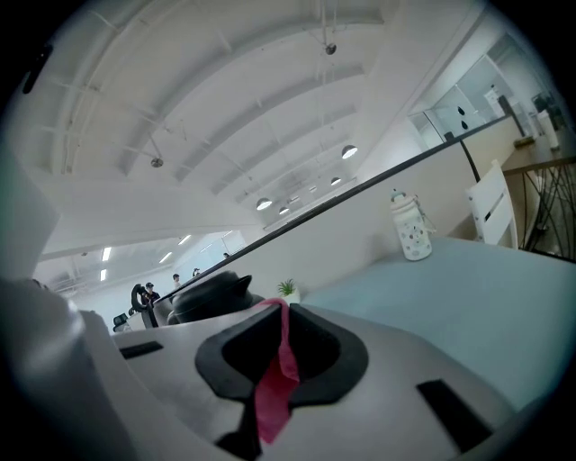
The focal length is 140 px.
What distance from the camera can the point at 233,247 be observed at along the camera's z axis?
5397 millimetres

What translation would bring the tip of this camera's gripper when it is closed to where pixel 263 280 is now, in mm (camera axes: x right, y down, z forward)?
(-86, 119, 388)

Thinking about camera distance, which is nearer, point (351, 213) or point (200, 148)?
point (351, 213)

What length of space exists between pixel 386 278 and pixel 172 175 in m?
4.19

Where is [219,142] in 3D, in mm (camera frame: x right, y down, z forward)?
(-1575, -2128, 2564)

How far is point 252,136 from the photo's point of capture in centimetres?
302.5

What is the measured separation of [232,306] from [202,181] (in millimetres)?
4494

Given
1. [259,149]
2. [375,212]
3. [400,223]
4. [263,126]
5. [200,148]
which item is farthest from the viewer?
[259,149]

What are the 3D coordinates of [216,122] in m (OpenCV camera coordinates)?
(-1.471, -2.341, 2.123)

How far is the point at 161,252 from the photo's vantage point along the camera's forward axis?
461.8 cm

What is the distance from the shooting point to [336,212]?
42.7cm

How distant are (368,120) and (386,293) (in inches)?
206.28

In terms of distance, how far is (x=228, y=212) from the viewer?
16.048ft

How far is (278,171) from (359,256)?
17.476 feet

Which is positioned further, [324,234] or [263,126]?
[263,126]

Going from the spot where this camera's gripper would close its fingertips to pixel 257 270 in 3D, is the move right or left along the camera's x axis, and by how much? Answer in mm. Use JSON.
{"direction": "left", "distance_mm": 106}

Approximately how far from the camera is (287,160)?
15.252ft

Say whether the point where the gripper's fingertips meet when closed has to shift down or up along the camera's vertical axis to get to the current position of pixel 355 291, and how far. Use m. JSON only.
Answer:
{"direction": "down", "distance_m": 0.101}

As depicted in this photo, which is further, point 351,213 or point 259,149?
point 259,149

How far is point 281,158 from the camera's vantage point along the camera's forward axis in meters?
4.30

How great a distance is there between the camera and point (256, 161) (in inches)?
152.76

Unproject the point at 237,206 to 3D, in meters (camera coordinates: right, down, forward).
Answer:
(-2.186, -1.234, 5.586)

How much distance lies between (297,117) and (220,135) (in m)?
2.09

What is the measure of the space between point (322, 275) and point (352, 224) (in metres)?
0.20

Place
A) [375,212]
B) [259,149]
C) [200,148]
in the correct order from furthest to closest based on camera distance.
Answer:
[259,149]
[200,148]
[375,212]

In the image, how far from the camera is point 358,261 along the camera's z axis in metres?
0.43

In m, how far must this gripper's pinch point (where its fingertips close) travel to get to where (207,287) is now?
0.08
